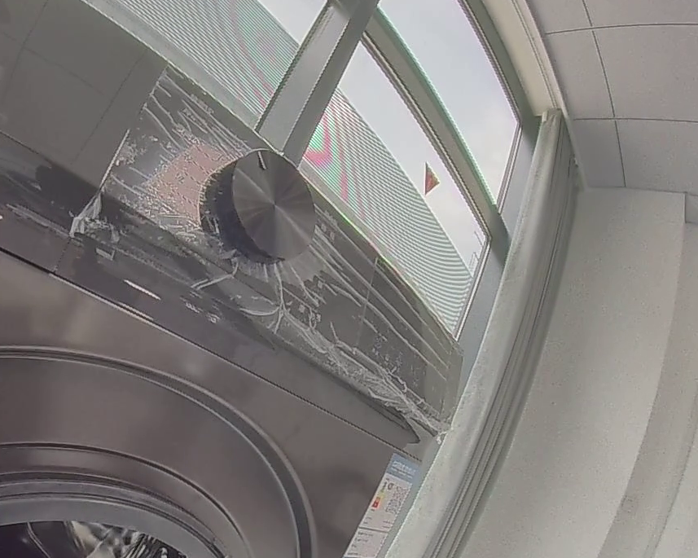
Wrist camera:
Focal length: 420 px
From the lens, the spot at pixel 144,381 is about 18.5 centimeters away.
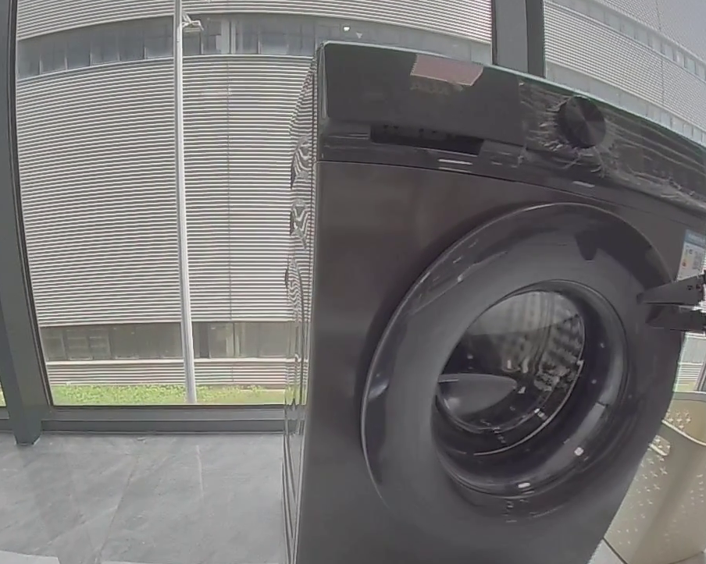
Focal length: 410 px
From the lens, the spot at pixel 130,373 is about 113.8 centimeters away.
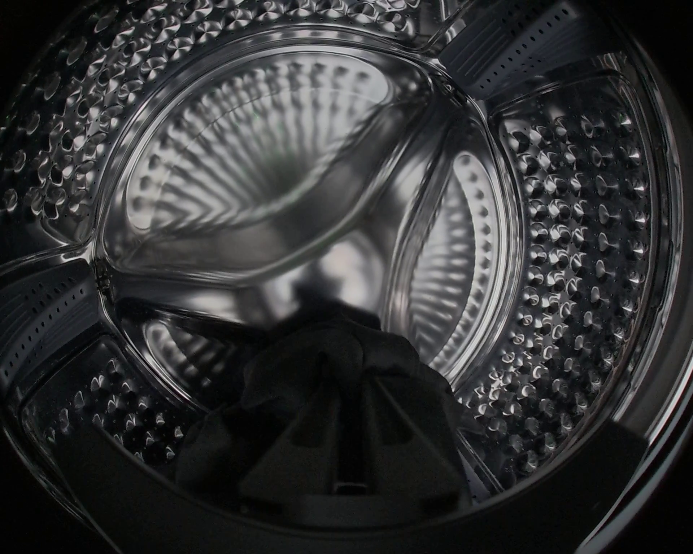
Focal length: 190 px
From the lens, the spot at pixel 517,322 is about 19.3 centimeters away.
